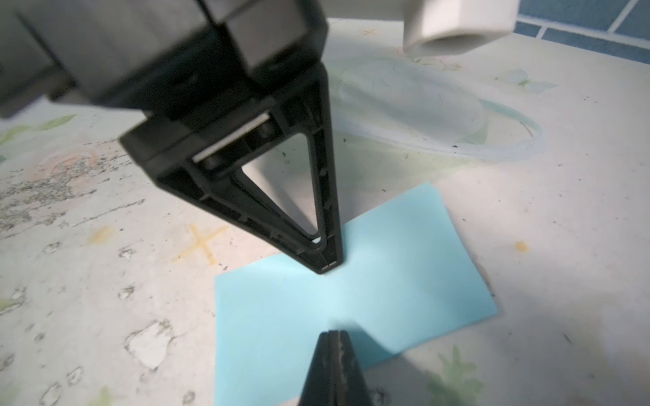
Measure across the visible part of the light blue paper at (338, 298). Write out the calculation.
Actual span ~ 12.8 cm
Endpoints: (216, 350), (463, 247)
Span in the image = sqrt((463 - 216)**2 + (350 - 247)**2) = 268 px
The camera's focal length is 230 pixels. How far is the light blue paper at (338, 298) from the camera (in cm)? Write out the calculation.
Distance from the camera = focal length * actual span / span in the image = 230 * 12.8 / 268 = 11.0 cm
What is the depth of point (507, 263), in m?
0.120
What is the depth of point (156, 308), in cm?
11.2
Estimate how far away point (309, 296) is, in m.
0.112
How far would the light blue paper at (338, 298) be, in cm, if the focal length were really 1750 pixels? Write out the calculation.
Distance from the camera = focal length * actual span / span in the image = 1750 * 12.8 / 268 = 83.6 cm
